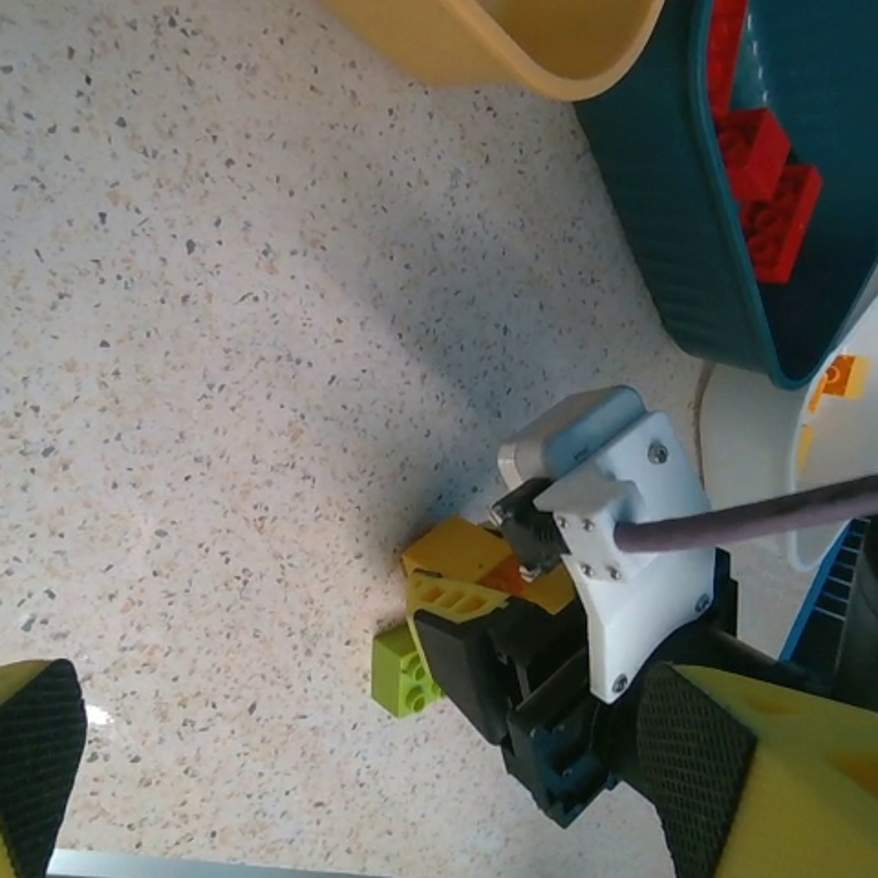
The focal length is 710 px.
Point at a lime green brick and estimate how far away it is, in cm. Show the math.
Pixel: (406, 690)
Opposite edges: (377, 635), (416, 712)
Size in the image = √((416 - 377)² + (712 - 635)²) = 86 px
Physical size ≈ 3.7 cm
Depth = focal length × physical size / size in the image = 710 × 3.7 / 86 = 30.5 cm
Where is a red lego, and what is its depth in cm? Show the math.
Pixel: (750, 138)
Opposite edges: (745, 110), (769, 200)
Size in the image = √((769 - 745)² + (200 - 110)²) = 93 px
Physical size ≈ 4.8 cm
Depth = focal length × physical size / size in the image = 710 × 4.8 / 93 = 36.6 cm
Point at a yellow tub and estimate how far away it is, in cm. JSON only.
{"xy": [567, 50], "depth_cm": 23.5}
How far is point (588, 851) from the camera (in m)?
0.514
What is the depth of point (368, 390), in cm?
27.6
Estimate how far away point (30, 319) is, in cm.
19.3
